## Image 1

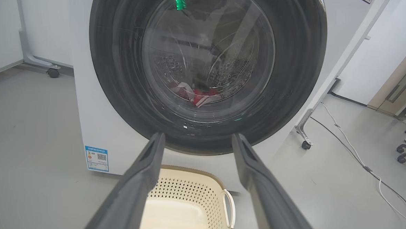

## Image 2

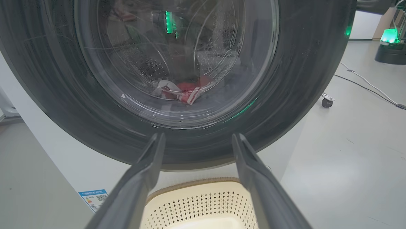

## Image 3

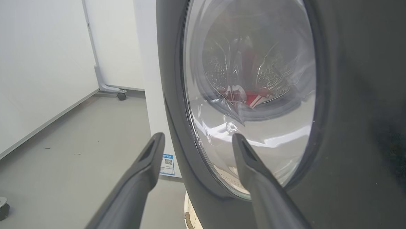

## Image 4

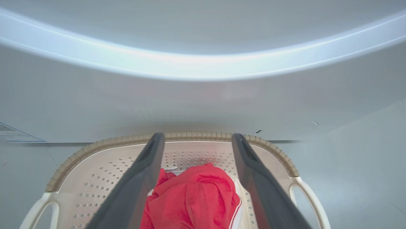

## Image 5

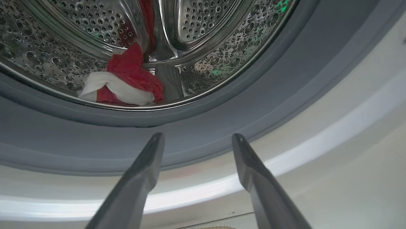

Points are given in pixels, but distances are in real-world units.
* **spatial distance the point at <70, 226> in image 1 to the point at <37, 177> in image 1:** 21.1 cm
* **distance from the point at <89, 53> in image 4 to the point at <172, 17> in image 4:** 6.9 cm
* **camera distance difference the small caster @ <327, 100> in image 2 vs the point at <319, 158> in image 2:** 33.6 cm
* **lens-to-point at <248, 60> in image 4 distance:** 15.6 cm
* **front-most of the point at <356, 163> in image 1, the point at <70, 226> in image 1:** The point at <70, 226> in image 1
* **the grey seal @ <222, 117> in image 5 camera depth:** 16.0 cm
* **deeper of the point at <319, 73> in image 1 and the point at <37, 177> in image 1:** The point at <37, 177> in image 1
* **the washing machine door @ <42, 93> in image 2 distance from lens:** 22.9 cm
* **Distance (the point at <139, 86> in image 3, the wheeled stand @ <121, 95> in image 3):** 17.1 cm
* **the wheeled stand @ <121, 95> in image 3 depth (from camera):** 125.0 cm
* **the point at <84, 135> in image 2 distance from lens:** 28.2 cm
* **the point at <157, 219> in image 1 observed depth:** 49.7 cm
